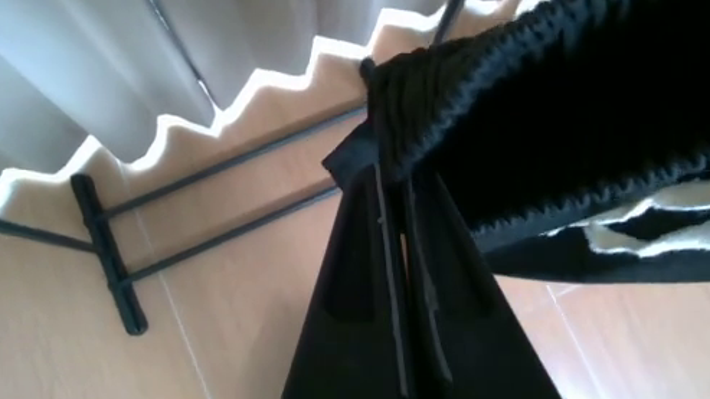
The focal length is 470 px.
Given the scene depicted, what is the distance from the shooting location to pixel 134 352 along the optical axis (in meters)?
1.102

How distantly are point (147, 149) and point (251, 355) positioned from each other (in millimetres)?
583

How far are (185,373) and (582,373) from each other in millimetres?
934

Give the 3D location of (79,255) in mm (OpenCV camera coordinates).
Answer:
(-681, 139, 1159)

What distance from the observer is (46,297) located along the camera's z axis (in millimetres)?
1127

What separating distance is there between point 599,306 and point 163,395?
41.76 inches

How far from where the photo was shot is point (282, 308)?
1.146 m

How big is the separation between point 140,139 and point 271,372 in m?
0.647

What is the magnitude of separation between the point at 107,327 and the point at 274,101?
706 millimetres

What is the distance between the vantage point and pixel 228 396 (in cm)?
108.3

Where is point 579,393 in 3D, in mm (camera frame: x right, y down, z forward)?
(524, 454, 1085)

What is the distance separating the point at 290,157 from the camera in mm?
1260

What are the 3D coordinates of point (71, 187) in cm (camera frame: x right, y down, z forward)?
(-71.5, -2.9, 117.9)

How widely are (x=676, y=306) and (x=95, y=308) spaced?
1418 millimetres

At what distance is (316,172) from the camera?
1.245m

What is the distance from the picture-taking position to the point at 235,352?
111.4cm

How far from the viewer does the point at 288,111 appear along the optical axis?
129.2 centimetres

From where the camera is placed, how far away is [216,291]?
1.153 meters
